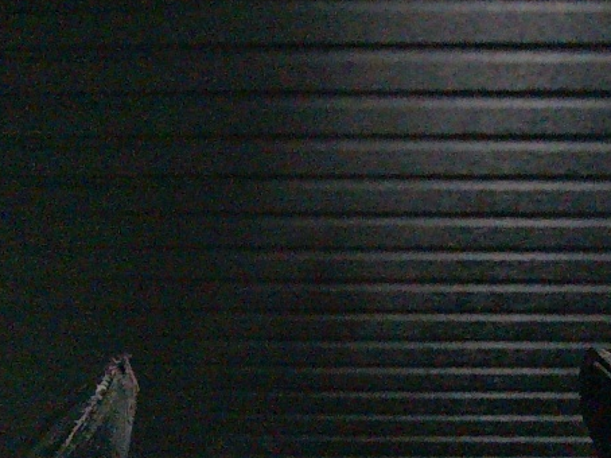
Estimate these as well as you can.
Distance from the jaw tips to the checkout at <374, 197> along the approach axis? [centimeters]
19.8 centimetres ahead.
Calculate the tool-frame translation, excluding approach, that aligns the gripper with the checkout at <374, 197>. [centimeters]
Go 3.0 centimetres right and 5.1 centimetres down.
